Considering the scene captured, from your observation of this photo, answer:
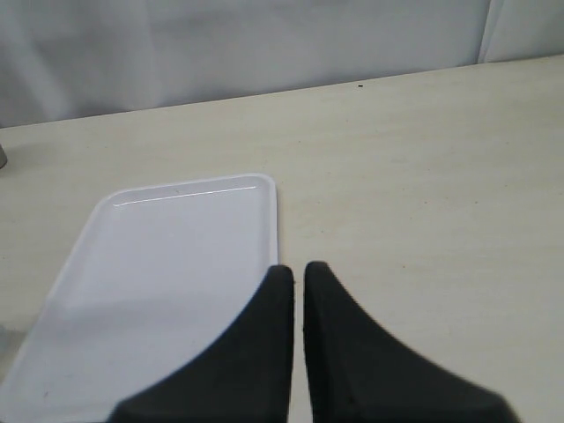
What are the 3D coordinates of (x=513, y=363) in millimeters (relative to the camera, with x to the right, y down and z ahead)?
(148, 108, 279)

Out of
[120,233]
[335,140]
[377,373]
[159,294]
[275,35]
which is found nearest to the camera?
[377,373]

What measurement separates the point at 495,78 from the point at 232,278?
1.554 feet

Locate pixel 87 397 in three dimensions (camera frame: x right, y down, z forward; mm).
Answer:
(-133, 140, 302)

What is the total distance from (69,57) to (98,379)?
497 mm

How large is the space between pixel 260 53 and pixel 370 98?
174mm

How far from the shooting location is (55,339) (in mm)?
347

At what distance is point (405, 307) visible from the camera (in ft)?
1.061

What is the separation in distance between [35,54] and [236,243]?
0.460 m

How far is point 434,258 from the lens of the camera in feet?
1.175

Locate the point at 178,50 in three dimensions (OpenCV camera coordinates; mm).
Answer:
(-149, -208, 634)

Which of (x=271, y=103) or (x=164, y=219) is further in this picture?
(x=271, y=103)

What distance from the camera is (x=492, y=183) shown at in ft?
1.395

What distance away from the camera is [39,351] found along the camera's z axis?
0.338 m

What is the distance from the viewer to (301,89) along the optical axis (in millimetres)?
673

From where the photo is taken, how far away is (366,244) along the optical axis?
1.253 ft

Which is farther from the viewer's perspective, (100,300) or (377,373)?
(100,300)

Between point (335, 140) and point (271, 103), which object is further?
point (271, 103)

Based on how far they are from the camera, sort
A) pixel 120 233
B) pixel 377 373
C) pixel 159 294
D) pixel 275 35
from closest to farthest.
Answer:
pixel 377 373, pixel 159 294, pixel 120 233, pixel 275 35

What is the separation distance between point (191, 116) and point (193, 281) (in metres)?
0.340

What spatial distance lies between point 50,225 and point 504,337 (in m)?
0.442

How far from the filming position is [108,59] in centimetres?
64.1

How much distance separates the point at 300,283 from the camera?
357 millimetres
